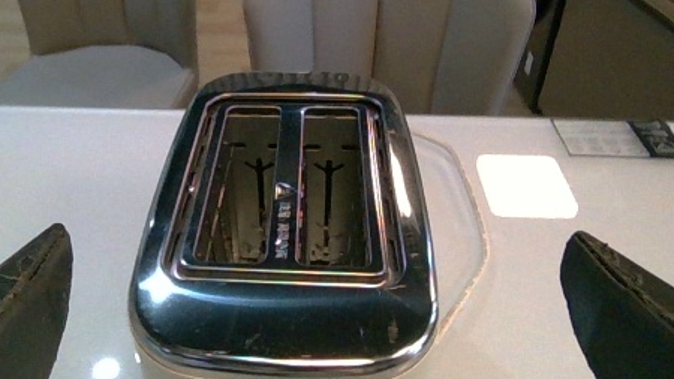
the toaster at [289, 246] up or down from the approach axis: down
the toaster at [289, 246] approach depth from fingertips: 6 inches
